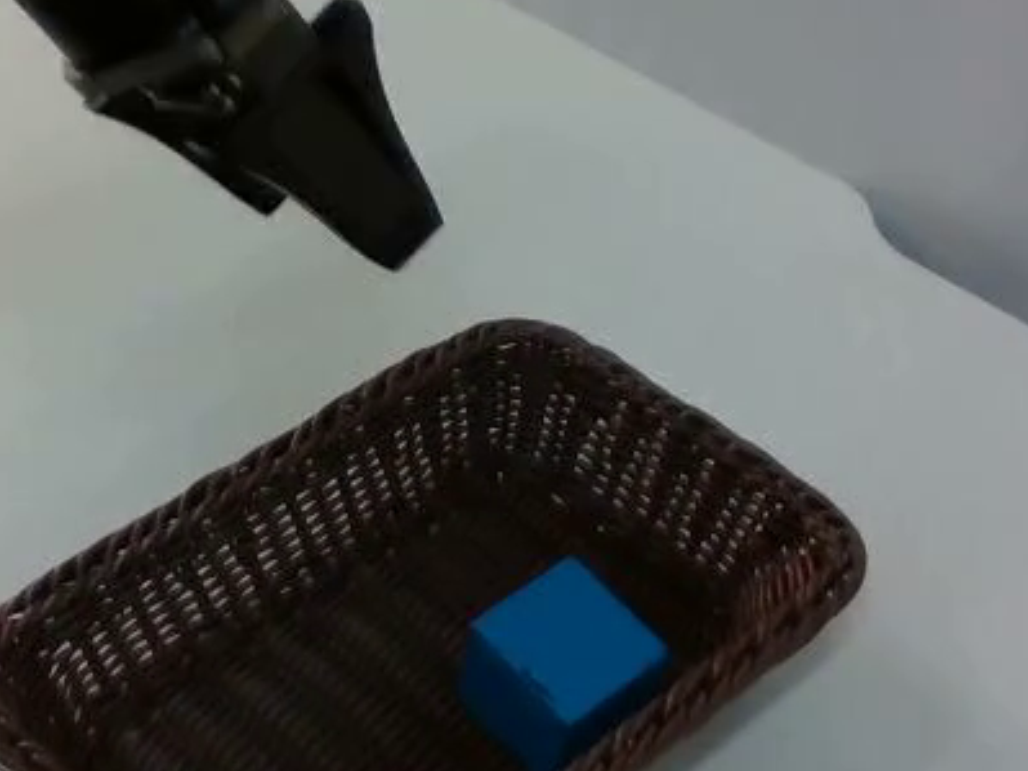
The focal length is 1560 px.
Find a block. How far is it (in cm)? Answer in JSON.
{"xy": [562, 661], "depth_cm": 53.7}
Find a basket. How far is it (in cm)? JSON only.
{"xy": [207, 694], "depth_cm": 59.8}
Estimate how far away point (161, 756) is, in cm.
57.9
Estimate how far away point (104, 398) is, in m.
0.74
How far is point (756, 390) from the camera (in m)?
0.73
